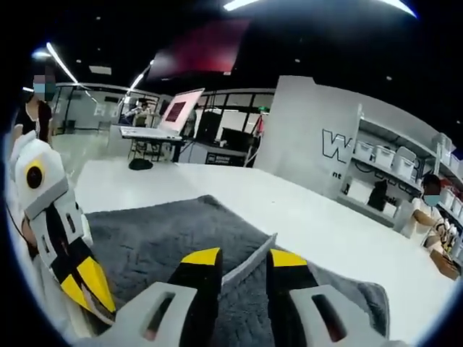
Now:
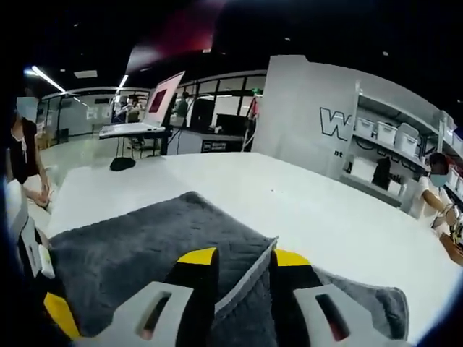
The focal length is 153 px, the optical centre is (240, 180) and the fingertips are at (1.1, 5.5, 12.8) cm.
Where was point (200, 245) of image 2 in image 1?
[213, 238]
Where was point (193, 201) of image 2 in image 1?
[209, 202]
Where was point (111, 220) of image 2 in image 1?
[140, 209]
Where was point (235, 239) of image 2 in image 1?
[244, 232]
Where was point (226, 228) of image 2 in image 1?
[236, 224]
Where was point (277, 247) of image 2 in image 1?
[275, 244]
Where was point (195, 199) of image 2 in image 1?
[211, 201]
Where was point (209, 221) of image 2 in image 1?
[223, 218]
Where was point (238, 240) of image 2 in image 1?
[246, 233]
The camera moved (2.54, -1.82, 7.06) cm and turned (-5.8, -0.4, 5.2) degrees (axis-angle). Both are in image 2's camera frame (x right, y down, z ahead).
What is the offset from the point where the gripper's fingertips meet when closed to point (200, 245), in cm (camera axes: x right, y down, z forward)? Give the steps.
Match in image 1: (213, 238)
Lens distortion: too large to triangulate
Estimated depth: about 19.2 cm
Right of the camera: about -5.5 cm
Down from the camera: about 9.0 cm
From the fingertips = (right, down, depth) - fingertips = (-5.5, 9.0, 19.2) - (1.1, 5.5, 12.8) = (-6.6, 3.5, 6.4) cm
Is that point where the fingertips would close? no
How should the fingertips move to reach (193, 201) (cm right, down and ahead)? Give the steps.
Match in image 1: (209, 202)
Lens distortion: too large to triangulate
Estimated depth: about 28.6 cm
Right of the camera: about -9.1 cm
Down from the camera: about 4.1 cm
From the fingertips = (right, down, depth) - fingertips = (-9.1, 4.1, 28.6) - (1.1, 5.5, 12.8) = (-10.2, -1.4, 15.8) cm
Is that point where the fingertips would close? no
